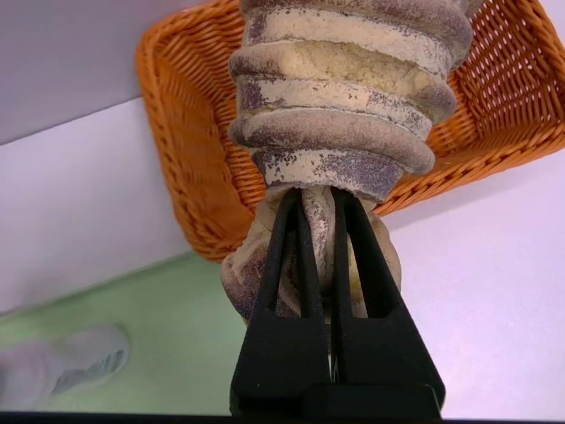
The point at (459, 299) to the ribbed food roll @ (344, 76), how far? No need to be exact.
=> 291 mm
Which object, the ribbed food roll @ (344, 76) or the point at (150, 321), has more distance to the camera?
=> the point at (150, 321)
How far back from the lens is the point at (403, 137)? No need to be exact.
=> 87 mm
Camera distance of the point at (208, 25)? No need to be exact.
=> 305 mm
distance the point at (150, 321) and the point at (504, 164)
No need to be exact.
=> 303 mm
